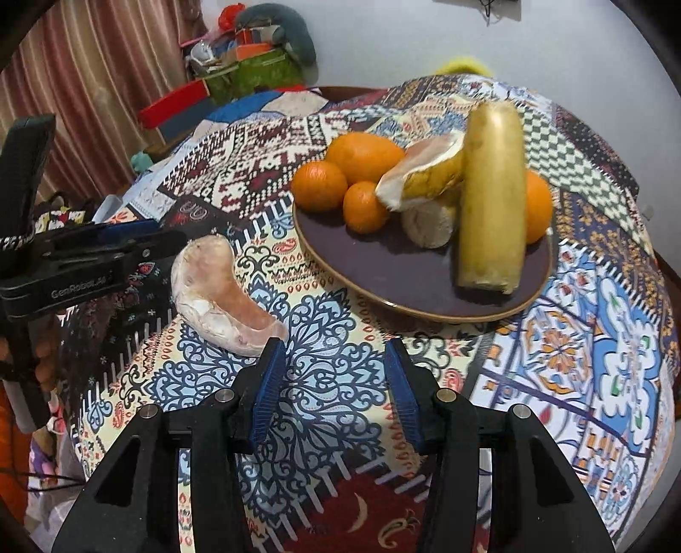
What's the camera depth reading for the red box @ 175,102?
I'd estimate 68.7 cm.
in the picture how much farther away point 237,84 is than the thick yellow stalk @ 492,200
Point 237,84 is 96.3 cm farther back.
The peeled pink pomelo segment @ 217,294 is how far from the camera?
Its depth is about 14.3 cm.
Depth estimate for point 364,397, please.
The depth is 11.8 cm.
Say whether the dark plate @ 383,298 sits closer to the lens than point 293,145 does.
yes
